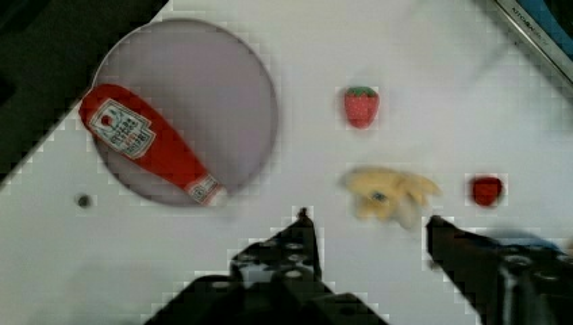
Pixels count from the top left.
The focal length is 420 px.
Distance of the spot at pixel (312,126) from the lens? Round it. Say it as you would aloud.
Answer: Fifty-eight centimetres.
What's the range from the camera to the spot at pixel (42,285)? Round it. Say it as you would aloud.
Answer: Fifty-seven centimetres.
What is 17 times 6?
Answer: 17 times 6 is 102.
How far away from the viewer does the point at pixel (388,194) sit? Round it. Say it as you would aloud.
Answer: Fifty-seven centimetres.
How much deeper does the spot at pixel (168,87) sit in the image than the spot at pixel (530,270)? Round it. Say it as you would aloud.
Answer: Forty-six centimetres.
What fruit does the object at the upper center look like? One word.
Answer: Strawberry
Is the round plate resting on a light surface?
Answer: Yes, it is.
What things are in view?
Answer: A red bottle with a white label, a round grey plate, a toy strawberry, a yellow toy, a small dark red object and black gripper parts on a white surface.
